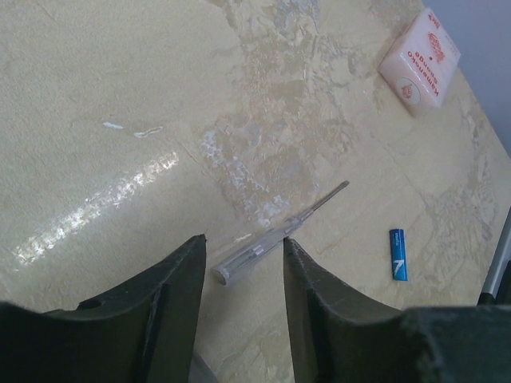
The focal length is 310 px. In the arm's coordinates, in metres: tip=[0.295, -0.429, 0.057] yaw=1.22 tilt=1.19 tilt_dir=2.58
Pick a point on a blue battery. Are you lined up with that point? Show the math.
Blue battery: pixel (398, 247)
Going straight down, the gripper lands at: (211, 253)
Offset right in the image ~ 0.163 m
Offset up in the image ~ 0.013 m
Image right, in the arm's axes = (cos(yaw), sin(yaw)) = (cos(1.22), sin(1.22)) = (0.344, 0.939)
Image up, in the arm's axes = (-sin(yaw), cos(yaw)) = (-0.939, 0.344)
Move = offset right * image right + offset up * image up = 0.163 * (0.344, 0.939) + 0.013 * (-0.939, 0.344) = (0.044, 0.158) m
Goal = tip + move = (0.295, -0.429) + (0.044, 0.158) = (0.339, -0.271) m
Distance to move = sqrt(0.044**2 + 0.158**2) = 0.164 m
Lined up (within 0.02 m)? 0.164 >= 0.02, so no
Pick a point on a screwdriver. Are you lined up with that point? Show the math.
Screwdriver: pixel (238, 262)
Going straight down, the gripper lands at: (211, 253)
Offset right in the image ~ 0.018 m
Offset up in the image ~ -0.005 m
Image right, in the arm's axes = (cos(yaw), sin(yaw)) = (cos(1.22), sin(1.22)) = (0.344, 0.939)
Image up, in the arm's axes = (-sin(yaw), cos(yaw)) = (-0.939, 0.344)
Move = offset right * image right + offset up * image up = 0.018 * (0.344, 0.939) + (-0.005) * (-0.939, 0.344) = (0.011, 0.015) m
Goal = tip + move = (0.295, -0.429) + (0.011, 0.015) = (0.306, -0.414) m
Distance to move = sqrt(0.011**2 + 0.015**2) = 0.019 m
Lined up (within 0.02 m)? 0.019 < 0.02, so yes
